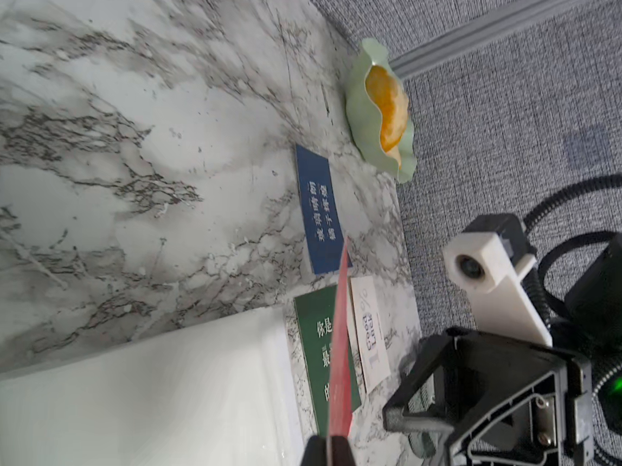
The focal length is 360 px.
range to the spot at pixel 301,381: 34 centimeters.
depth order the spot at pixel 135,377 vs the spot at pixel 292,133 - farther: The spot at pixel 292,133.
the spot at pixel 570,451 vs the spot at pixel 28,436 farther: The spot at pixel 570,451.
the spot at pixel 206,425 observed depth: 22 centimeters.
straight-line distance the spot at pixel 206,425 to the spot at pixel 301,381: 14 centimeters.
